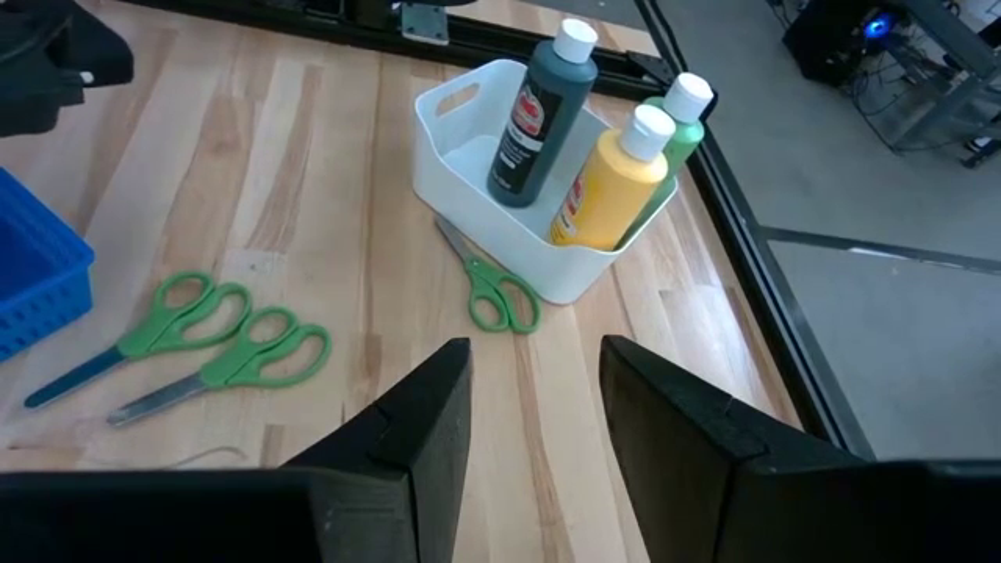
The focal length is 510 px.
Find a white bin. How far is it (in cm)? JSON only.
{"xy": [457, 135], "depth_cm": 47.0}
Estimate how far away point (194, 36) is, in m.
0.48
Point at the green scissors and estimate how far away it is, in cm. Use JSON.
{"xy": [235, 368], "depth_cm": 30.9}
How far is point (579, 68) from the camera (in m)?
0.36
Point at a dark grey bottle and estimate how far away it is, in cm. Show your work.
Pixel: (560, 75)
Edge pixels: (517, 99), (570, 126)
Apparent size = √((570 − 517)² + (126 − 99)²) = 59 px
True size ≈ 4.5 cm
Distance from the camera = focal length × true size / apparent size = 510 × 4.5 / 59 = 38.9 cm
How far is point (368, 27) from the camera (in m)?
0.53
